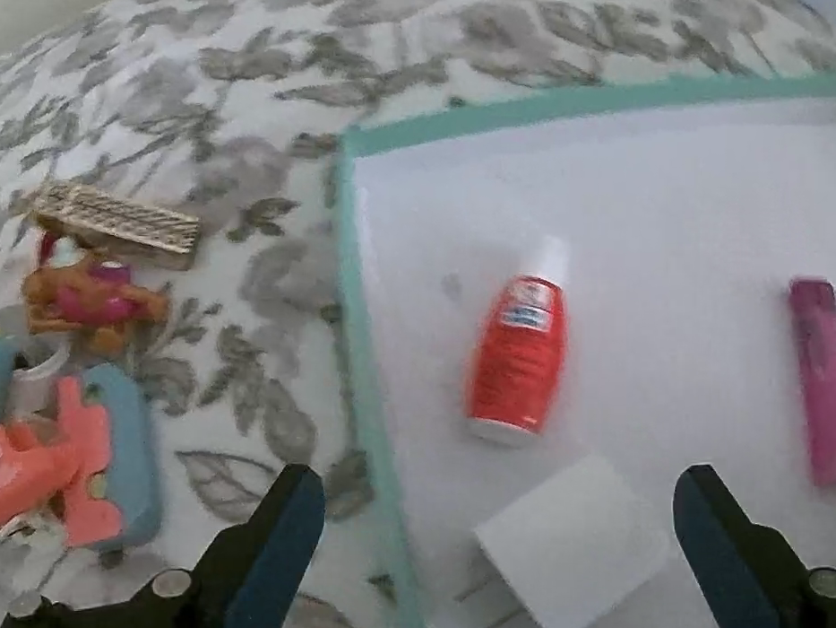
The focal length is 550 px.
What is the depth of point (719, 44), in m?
0.279
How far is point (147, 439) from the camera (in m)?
0.175
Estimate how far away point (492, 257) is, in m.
0.210
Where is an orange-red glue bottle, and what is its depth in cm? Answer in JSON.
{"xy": [516, 359], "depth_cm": 17.0}
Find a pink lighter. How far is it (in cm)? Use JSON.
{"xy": [823, 379], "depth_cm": 17.5}
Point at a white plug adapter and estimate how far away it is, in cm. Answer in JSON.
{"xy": [574, 545], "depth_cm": 13.9}
